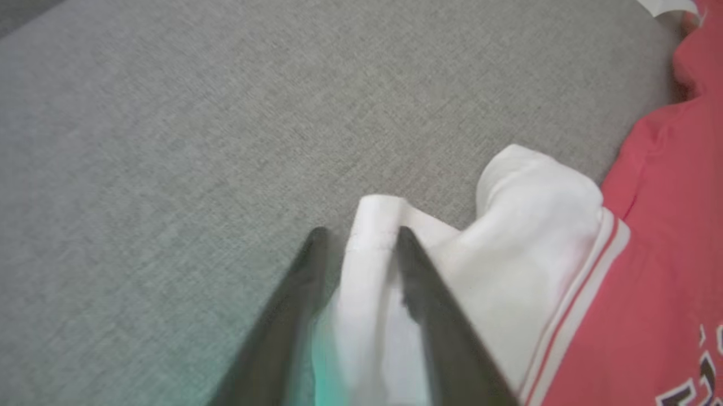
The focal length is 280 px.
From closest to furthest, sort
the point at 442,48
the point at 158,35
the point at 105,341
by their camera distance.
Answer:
the point at 105,341 < the point at 158,35 < the point at 442,48

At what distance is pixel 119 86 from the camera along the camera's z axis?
109 millimetres

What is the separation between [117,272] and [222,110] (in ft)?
0.241

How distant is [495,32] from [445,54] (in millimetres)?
38

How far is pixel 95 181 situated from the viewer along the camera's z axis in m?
0.100

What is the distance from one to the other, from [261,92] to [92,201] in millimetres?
77

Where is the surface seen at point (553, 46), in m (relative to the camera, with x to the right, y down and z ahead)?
(0.114, -0.100, 0.158)

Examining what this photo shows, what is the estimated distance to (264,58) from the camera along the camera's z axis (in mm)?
122

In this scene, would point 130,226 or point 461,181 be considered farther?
point 461,181

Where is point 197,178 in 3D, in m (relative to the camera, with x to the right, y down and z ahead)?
(-0.064, -0.014, 0.106)

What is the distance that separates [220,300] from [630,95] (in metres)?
0.257

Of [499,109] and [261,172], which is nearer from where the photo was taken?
[261,172]

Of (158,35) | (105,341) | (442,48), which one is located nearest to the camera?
(105,341)

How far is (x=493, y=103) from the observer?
5.47 inches

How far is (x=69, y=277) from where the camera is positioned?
92mm

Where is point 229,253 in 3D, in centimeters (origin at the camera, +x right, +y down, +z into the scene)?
(-5.0, 1.5, 10.3)

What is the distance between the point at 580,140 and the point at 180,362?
21.4 centimetres

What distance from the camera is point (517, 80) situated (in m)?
0.145

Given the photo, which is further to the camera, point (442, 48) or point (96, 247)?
point (442, 48)

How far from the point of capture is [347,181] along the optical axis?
0.382ft

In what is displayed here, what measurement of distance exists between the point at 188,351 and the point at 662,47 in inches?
13.67

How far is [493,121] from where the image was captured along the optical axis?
0.449 feet

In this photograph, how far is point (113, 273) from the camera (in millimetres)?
95
